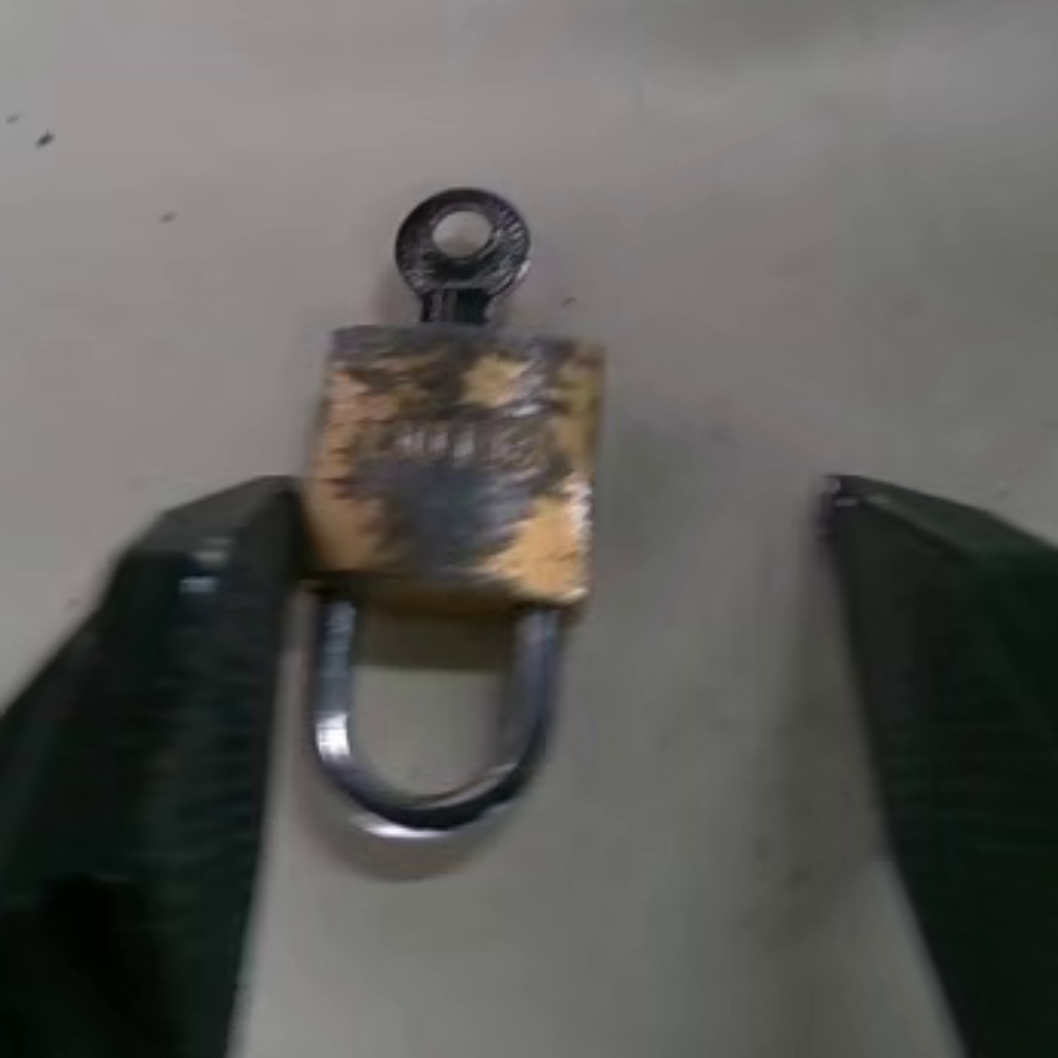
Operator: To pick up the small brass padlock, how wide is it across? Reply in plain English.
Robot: A gripper closing on the small brass padlock needs an opening of about 1.0 inches.
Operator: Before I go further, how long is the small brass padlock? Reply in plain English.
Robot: The estimate for the length of the small brass padlock is 2.2 inches.
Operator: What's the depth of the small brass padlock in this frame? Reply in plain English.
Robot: Measured from the camera, the small brass padlock is 4.2 inches away.
